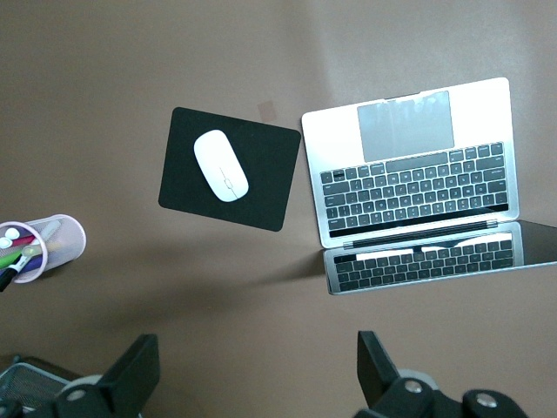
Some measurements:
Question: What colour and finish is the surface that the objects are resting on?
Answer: Plain brown, slightly shiny

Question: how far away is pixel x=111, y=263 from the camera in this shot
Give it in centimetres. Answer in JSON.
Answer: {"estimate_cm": 56.7}

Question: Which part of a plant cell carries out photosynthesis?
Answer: The chloroplast

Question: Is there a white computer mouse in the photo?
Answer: Yes, there is

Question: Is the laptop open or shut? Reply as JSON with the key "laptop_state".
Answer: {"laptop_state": "open"}

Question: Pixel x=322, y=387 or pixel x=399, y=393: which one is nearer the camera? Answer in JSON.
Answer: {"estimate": "pixel x=399, y=393"}

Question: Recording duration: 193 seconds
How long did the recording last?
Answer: The recording lasted 193 seconds.

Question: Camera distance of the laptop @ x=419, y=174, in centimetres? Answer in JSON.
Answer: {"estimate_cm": 50.8}

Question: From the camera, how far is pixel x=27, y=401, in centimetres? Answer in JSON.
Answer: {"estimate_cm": 57.1}

